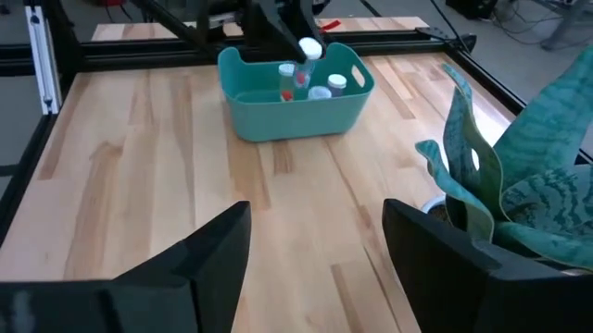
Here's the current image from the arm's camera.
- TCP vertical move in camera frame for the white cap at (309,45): up
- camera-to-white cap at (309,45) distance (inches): 13.1
